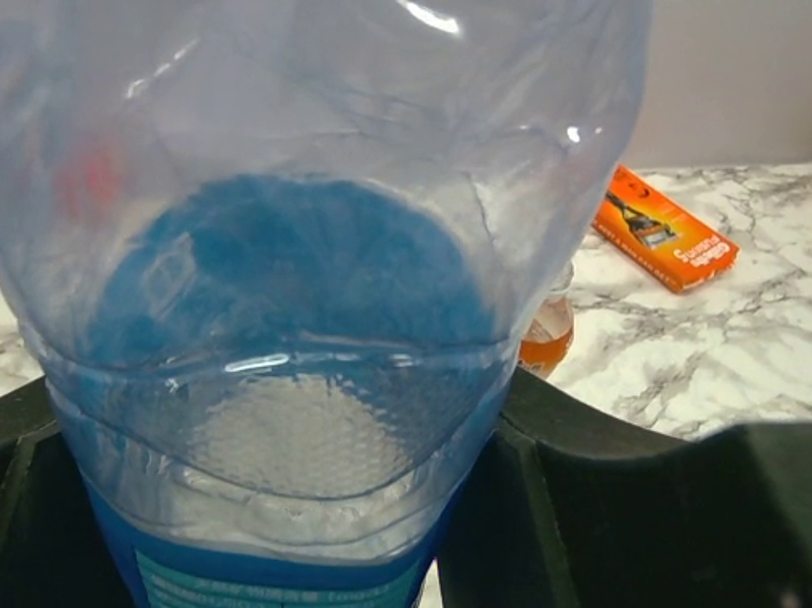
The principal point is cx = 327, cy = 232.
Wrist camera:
Where in 3D space is the orange-liquid bottle, relative to the camera? Use the camera axes x right, y down, z forward and give the answer in inches.
Answer:
[5.6, 2.6, 15.8]
